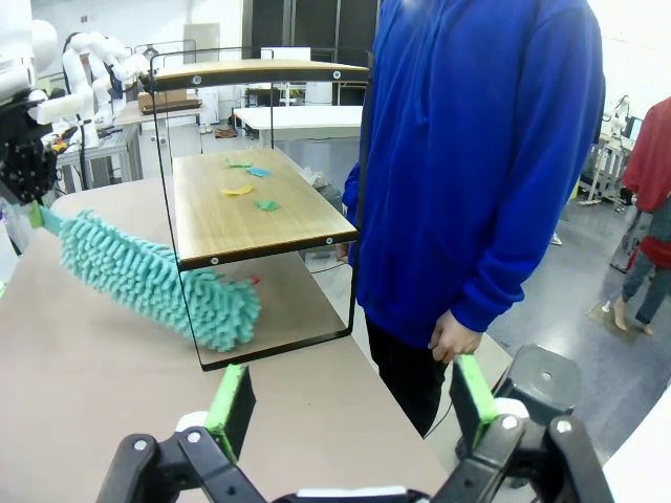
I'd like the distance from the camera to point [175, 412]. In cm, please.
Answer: The depth is 38.5 cm.
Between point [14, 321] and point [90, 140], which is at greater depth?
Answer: Point [90, 140] is the farther one.
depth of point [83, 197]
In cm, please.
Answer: It's roughly 91.4 cm from the lens.
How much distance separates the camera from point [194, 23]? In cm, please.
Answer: Depth: 486.8 cm.
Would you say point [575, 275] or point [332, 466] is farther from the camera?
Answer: The more distant is point [575, 275].
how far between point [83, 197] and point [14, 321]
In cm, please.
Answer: Straight line: 56.1 cm.
